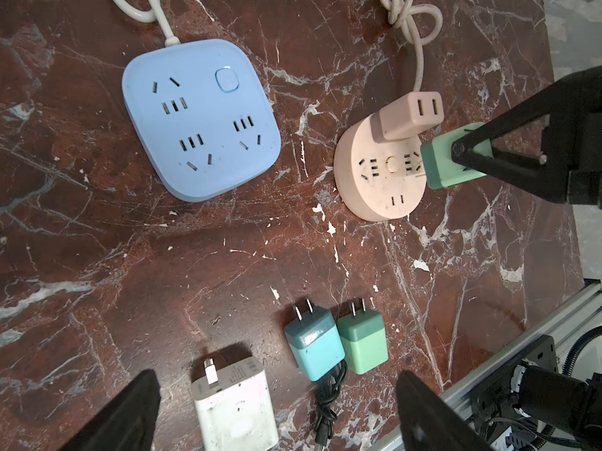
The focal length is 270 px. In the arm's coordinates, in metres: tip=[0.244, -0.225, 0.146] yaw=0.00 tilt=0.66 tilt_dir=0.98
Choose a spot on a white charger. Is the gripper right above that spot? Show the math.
White charger: pixel (231, 393)
Going straight down, the gripper lands at: (210, 313)
Offset right in the image ≈ 0.011 m
Offset up in the image ≈ -0.049 m
Image right, in the arm's axes = (cos(yaw), sin(yaw)) = (cos(0.00), sin(0.00)) = (1.000, 0.000)
Image up, in the arm's axes = (-sin(yaw), cos(yaw)) = (0.000, 1.000)
Move = offset right · image right + offset up · image up = 0.011 · (1.000, 0.000) + (-0.049) · (0.000, 1.000) = (0.011, -0.049) m
Goal = tip + move = (0.244, -0.225) + (0.011, -0.049) = (0.255, -0.274) m
Distance to move = √(0.011² + (-0.049)²) = 0.050 m
Lined up (within 0.02 m)? 0.050 ≥ 0.02, so no
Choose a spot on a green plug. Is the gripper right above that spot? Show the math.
Green plug: pixel (360, 328)
Going straight down, the gripper lands at: (210, 313)
Offset right in the image ≈ 0.133 m
Offset up in the image ≈ -0.018 m
Image right, in the arm's axes = (cos(yaw), sin(yaw)) = (cos(0.00), sin(0.00)) = (1.000, 0.000)
Image up, in the arm's axes = (-sin(yaw), cos(yaw)) = (0.000, 1.000)
Move = offset right · image right + offset up · image up = 0.133 · (1.000, 0.000) + (-0.018) · (0.000, 1.000) = (0.133, -0.018) m
Goal = tip + move = (0.244, -0.225) + (0.133, -0.018) = (0.377, -0.243) m
Distance to move = √(0.133² + (-0.018)²) = 0.134 m
Lined up (within 0.02 m)? 0.134 ≥ 0.02, so no
